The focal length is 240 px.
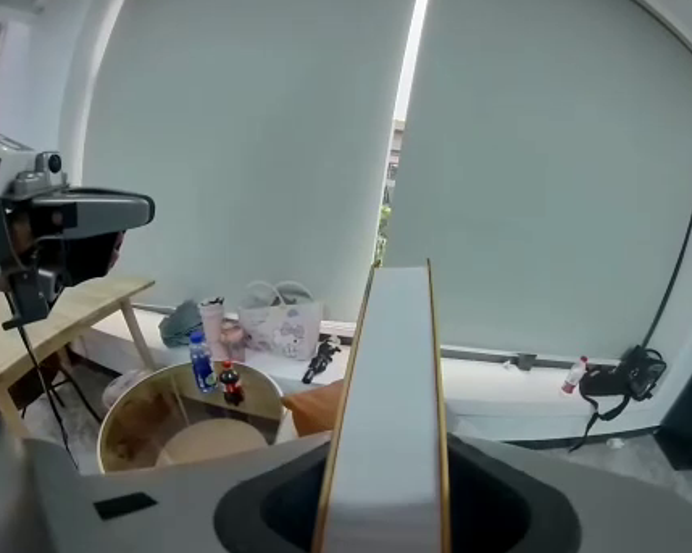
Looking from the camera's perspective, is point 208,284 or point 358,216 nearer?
point 358,216

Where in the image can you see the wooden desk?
[41,324]

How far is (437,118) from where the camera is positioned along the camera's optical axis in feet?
2.555

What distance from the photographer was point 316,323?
1121 millimetres

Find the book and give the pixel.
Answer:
[386,442]

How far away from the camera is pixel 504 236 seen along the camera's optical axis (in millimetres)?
837

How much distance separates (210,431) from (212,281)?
0.689m

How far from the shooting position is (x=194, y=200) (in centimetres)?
108.0

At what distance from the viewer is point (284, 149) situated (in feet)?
3.144

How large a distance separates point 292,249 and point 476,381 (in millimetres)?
1019

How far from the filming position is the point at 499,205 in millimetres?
812

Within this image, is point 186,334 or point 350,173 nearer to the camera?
point 350,173

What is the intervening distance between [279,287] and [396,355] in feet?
3.573

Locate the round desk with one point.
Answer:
(123,408)

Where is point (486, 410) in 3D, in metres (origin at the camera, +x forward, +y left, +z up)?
(0.828, -0.587, -0.571)

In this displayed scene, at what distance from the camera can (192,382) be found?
34.75 inches

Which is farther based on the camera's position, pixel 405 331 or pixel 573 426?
pixel 573 426

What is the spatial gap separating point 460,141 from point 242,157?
0.854m

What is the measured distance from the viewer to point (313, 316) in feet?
3.625

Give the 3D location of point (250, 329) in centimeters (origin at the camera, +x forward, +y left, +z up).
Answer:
(101.0, 40.4, -21.3)
